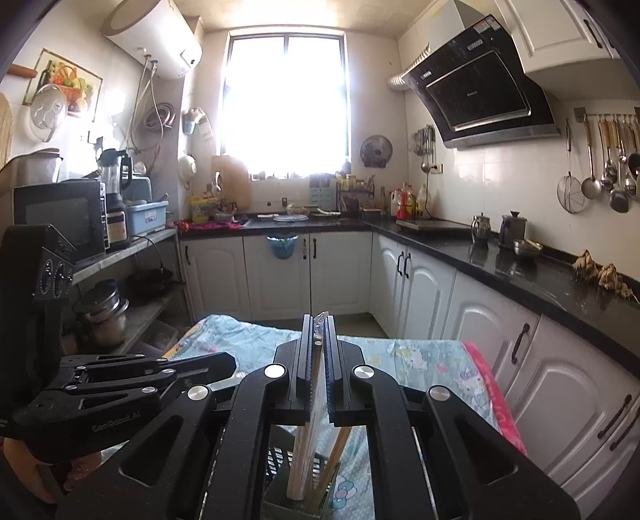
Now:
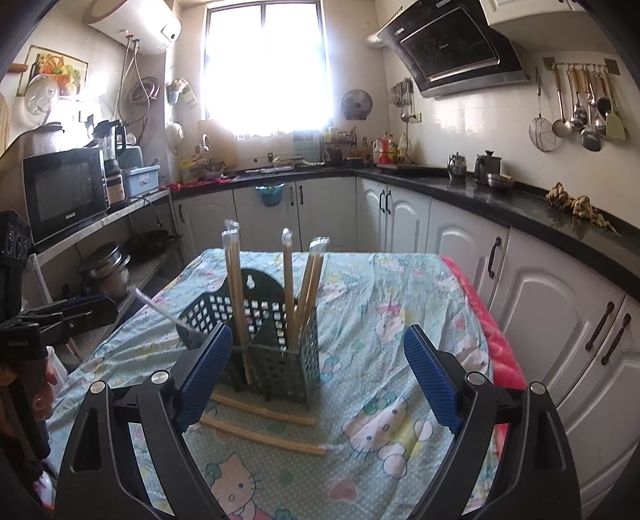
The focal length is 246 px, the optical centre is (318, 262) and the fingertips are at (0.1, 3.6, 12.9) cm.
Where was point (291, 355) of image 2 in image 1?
[310, 518]
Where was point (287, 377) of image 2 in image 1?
out of view
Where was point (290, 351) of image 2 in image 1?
[309, 515]
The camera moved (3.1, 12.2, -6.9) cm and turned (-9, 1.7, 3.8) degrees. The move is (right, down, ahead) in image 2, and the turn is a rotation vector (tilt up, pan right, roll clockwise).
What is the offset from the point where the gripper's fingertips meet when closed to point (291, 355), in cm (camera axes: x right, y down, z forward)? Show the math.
Match in image 1: (310, 518)
Lens distortion: too large to triangulate
Estimated depth ≈ 24.3 cm
Right of the camera ≈ -2.7 cm
Down from the camera ≈ 9.6 cm
From the fingertips = (right, down, depth) − fingertips = (-2.7, 9.6, 24.3) − (0.1, 3.6, 12.9) = (-2.8, 6.0, 11.4) cm
Is that point where the fingertips would close? no
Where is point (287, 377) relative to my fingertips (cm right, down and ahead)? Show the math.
Match in image 1: out of view, so can't triangulate
Estimated depth ≈ 26.4 cm
Right of the camera ≈ -3.6 cm
Down from the camera ≈ 13.4 cm
From the fingertips = (right, down, depth) − fingertips = (-3.6, 13.4, 26.4) − (0.1, 3.6, 12.9) = (-3.7, 9.8, 13.5) cm
Is that point where the fingertips would close? no
